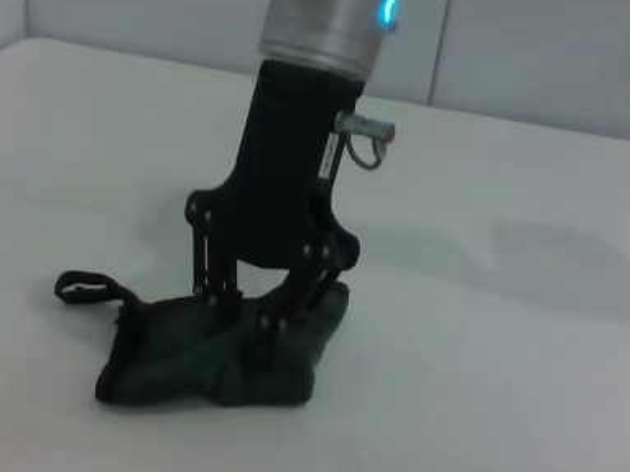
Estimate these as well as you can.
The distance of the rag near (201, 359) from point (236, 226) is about 0.07 m.
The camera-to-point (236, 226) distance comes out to 0.45 m.
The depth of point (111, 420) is 0.45 m.
